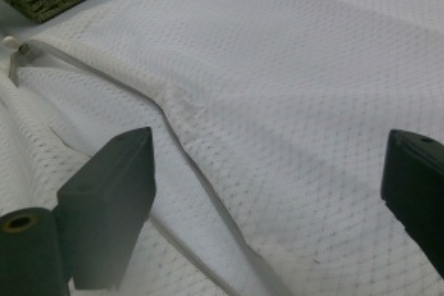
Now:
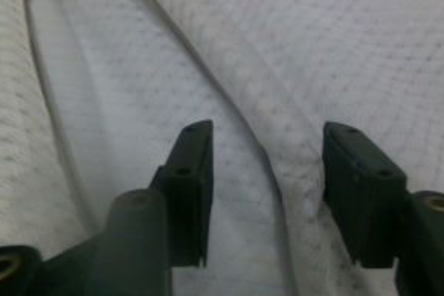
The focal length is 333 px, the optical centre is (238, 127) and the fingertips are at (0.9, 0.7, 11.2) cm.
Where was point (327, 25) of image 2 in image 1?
[175, 50]
